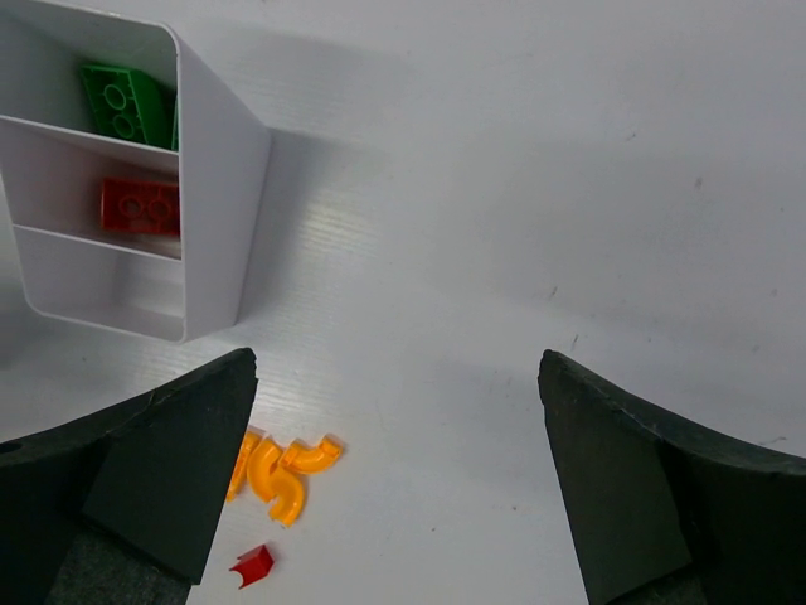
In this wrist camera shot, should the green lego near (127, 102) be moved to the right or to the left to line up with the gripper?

right

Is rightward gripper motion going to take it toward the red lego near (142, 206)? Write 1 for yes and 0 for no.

0

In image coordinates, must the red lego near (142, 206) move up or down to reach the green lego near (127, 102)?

up

